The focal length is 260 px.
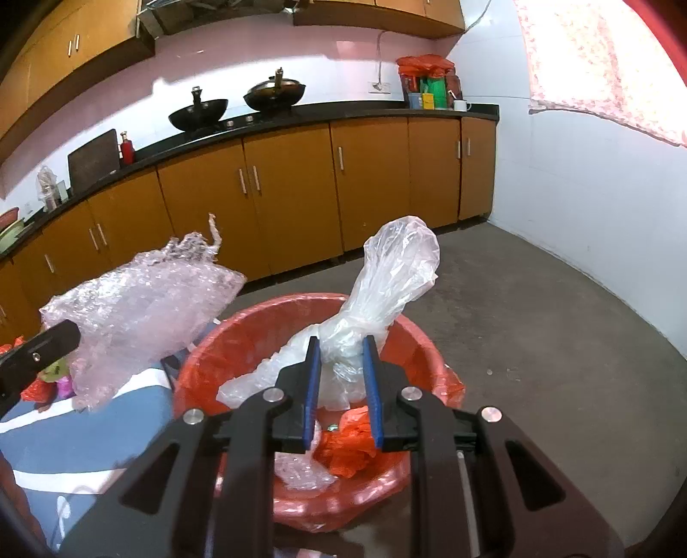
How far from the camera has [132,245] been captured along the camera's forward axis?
86.1 cm

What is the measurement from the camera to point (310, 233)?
118.9cm

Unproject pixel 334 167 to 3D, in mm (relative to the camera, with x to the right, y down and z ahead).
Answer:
(-33, -488, 1077)

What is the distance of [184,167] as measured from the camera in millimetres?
829

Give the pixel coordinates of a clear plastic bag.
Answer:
[387, 283]

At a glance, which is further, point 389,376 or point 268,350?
point 268,350

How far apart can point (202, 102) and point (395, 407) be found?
4.062 feet

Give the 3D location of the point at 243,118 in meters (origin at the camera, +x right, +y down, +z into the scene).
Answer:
(-0.449, -0.733, 0.977)

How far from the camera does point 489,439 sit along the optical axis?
5.3cm

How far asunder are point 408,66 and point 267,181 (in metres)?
1.30

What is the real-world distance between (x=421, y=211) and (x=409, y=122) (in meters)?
0.49

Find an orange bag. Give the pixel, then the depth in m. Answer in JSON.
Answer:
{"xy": [348, 451], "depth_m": 0.289}

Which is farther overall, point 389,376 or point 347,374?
point 347,374

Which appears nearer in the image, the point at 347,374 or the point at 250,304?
the point at 347,374

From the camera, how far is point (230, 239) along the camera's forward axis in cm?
105.2

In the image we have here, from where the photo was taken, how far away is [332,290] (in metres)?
1.17

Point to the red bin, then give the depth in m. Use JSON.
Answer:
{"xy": [412, 344], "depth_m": 0.267}

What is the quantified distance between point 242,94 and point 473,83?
1.49m

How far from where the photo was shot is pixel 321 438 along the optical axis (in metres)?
0.33

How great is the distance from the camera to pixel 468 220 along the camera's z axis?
165.6 cm
